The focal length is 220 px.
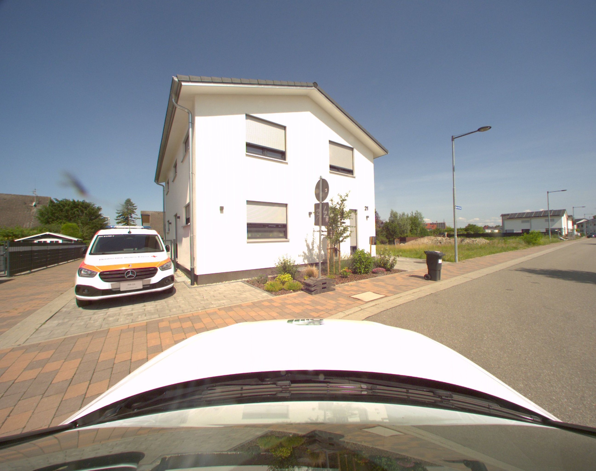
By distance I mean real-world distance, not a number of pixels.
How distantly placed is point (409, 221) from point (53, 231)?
2777 inches

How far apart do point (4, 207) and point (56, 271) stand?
41657 millimetres

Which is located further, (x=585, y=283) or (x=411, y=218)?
(x=411, y=218)

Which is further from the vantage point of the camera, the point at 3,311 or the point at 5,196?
the point at 5,196

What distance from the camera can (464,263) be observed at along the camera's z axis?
10.9 m

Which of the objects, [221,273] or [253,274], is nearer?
[221,273]

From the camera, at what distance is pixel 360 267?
326 inches

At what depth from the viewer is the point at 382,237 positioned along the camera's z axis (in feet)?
182

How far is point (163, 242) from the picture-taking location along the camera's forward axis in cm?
636

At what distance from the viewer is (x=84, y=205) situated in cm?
3168

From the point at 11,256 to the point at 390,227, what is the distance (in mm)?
59103

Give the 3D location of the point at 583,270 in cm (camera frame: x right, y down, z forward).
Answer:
(1126, 142, 894)

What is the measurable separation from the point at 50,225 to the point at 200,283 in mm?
31019

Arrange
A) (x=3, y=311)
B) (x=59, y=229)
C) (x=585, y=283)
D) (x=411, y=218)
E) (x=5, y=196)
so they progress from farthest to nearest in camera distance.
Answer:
(x=411, y=218), (x=5, y=196), (x=59, y=229), (x=585, y=283), (x=3, y=311)

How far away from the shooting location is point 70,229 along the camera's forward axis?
23661mm

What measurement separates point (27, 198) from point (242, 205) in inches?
2150

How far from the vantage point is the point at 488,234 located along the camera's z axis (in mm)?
67898

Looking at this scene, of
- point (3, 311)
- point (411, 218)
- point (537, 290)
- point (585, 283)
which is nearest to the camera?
point (3, 311)

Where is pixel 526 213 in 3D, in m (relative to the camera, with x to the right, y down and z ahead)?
(64.91, -5.90, 64.56)

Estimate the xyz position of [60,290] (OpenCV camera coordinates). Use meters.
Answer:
(-7.37, 1.70, 6.81)

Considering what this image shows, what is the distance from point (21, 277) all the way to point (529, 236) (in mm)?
38820

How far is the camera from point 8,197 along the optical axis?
3679 centimetres

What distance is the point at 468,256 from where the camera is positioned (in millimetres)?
13508
